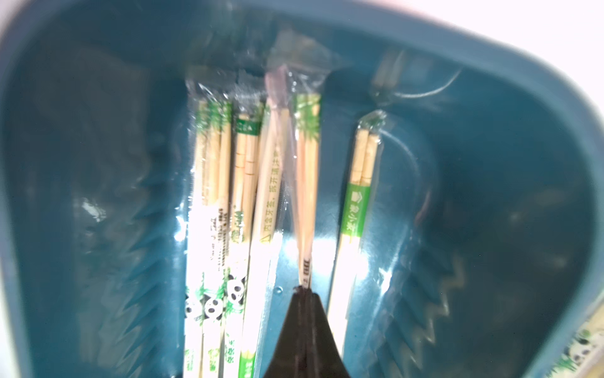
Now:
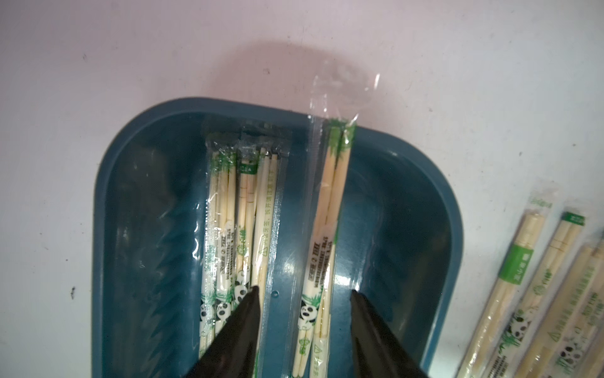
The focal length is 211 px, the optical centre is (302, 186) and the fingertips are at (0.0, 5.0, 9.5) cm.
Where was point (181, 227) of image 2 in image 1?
[159, 201]
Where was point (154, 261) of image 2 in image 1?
[126, 242]
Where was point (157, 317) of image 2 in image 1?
[133, 309]
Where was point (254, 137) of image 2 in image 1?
[257, 79]
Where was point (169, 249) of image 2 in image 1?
[145, 229]
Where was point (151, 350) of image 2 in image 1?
[129, 344]
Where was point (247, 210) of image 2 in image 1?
[245, 184]
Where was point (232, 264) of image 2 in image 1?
[225, 253]
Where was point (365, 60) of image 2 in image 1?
out of view
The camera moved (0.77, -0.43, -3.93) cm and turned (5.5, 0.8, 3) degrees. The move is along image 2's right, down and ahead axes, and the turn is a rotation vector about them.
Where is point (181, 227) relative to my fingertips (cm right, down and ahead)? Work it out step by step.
In image 1: (159, 201)
Lens distortion: small
Without the rotation = (159, 201) rotated by (-5.5, -0.8, -3) degrees = (154, 230)
Parallax in x = 154 - 181 = -27 px
Pixels from centre = 154 - 302 = -148 px
Depth = (focal length * move right - pixels from centre * move ahead) / parallax = (211 * 0.77 - (-148) * (-3.93)) / (-27) = (162.47 - 581.64) / (-27) = -419.17 / (-27) = 15.5 cm
Right of the camera = (x - centre x) * depth / focal length = (181 - 302) * 15.5 / 211 = -8.9 cm
Down from the camera = (y - centre y) * depth / focal length = (227 - 186) * 15.5 / 211 = 3.0 cm
From the fingertips = (right, down, depth) - fingertips = (-8.9, 3.0, 15.5) - (0.0, 5.0, 9.5) = (-8.9, -2.0, 6.0) cm
Between the fingers? no
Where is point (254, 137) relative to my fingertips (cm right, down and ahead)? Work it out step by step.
In image 1: (257, 79)
Lens distortion: small
Without the rotation = (257, 79) rotated by (-5.5, -0.8, -3) degrees = (251, 105)
Parallax in y = 105 - 137 = -32 px
Pixels from centre = 105 - 186 = -81 px
Depth = (focal length * move down - pixels from centre * move ahead) / parallax = (211 * (-0.43) - (-81) * (-3.93)) / (-32) = (-90.73 - 318.33) / (-32) = -409.06 / (-32) = 12.8 cm
Right of the camera ≈ -2.9 cm
Down from the camera ≈ -2.8 cm
From the fingertips = (right, down, depth) - fingertips = (-2.9, -2.8, 12.8) - (0.0, 5.0, 9.5) = (-2.9, -7.8, 3.3) cm
Between the fingers? no
